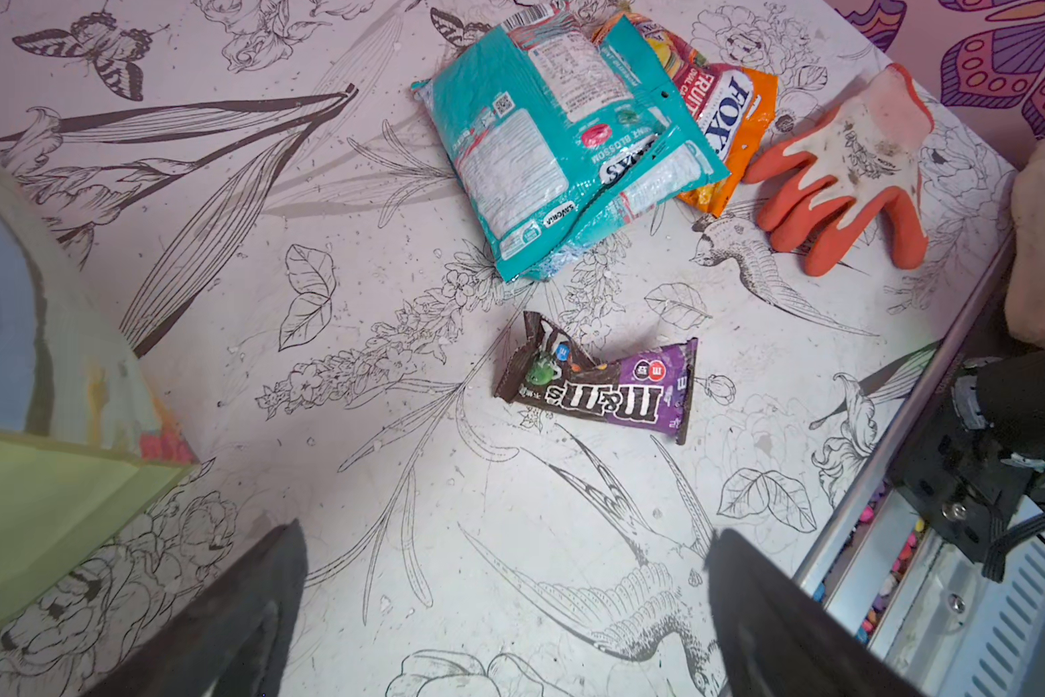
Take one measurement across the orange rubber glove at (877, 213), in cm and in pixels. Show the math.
Real size ≈ 13.0 cm
Opposite edges: (817, 125), (915, 267)
Size in the image = √((915 - 817)² + (267 - 125)²) = 173 px
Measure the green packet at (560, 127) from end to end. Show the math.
Real size ≈ 15.0 cm
Opposite edges: (502, 23), (618, 229)
Size in the image = √((618 - 502)² + (229 - 23)²) = 236 px
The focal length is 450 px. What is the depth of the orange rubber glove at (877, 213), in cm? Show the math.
Distance from the camera = focal length × real size / size in the image = 450 × 13.0 / 173 = 33.8 cm
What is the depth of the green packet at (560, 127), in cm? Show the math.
Distance from the camera = focal length × real size / size in the image = 450 × 15.0 / 236 = 28.6 cm
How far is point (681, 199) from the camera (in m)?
0.35
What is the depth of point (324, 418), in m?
0.26
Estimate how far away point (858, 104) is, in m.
0.39
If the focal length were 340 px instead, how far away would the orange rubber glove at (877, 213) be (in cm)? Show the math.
Distance from the camera = focal length × real size / size in the image = 340 × 13.0 / 173 = 25.5 cm
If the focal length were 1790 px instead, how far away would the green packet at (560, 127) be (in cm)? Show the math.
Distance from the camera = focal length × real size / size in the image = 1790 × 15.0 / 236 = 113.8 cm
